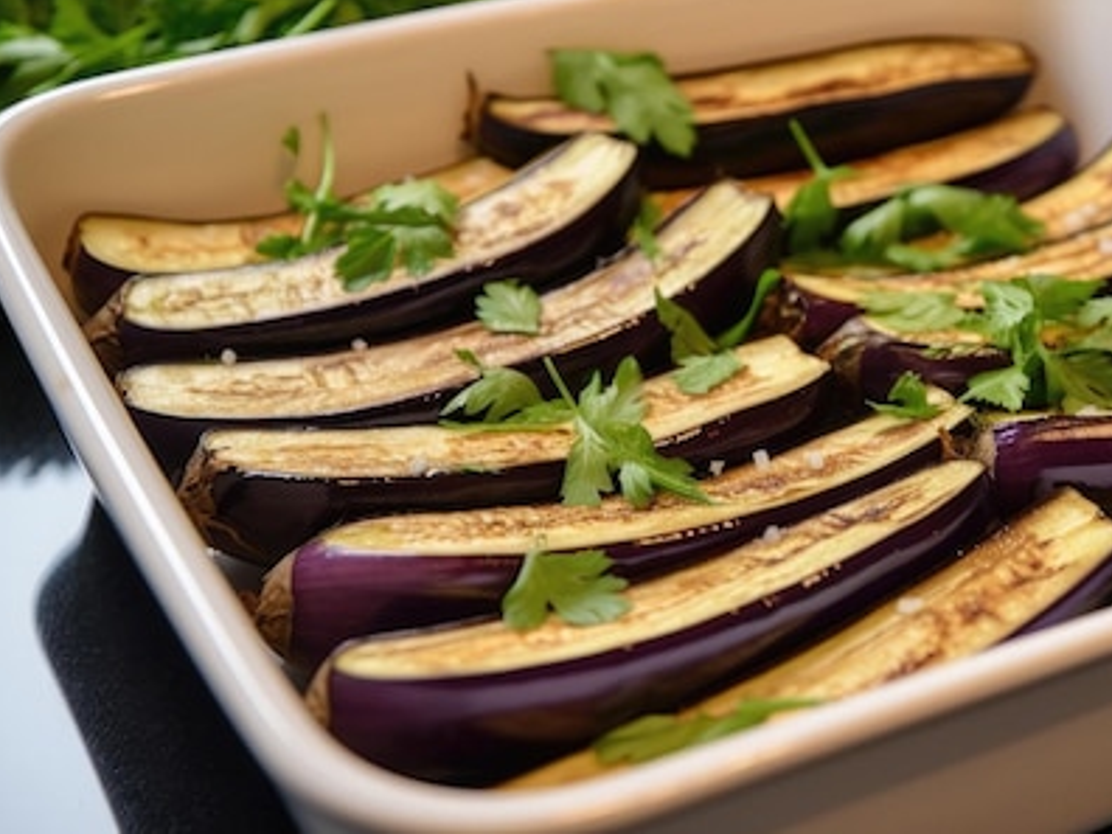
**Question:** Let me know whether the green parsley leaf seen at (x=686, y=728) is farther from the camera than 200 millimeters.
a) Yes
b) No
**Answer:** a) Yes

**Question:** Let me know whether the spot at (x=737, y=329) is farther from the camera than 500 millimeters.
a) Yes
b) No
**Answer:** a) Yes

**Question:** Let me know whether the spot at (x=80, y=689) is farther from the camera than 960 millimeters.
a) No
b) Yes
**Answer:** a) No

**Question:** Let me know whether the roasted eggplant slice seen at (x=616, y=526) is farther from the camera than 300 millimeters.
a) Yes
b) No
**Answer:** a) Yes

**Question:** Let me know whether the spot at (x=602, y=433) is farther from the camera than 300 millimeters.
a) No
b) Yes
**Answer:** b) Yes

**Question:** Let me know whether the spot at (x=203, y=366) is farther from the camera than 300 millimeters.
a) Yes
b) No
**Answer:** a) Yes

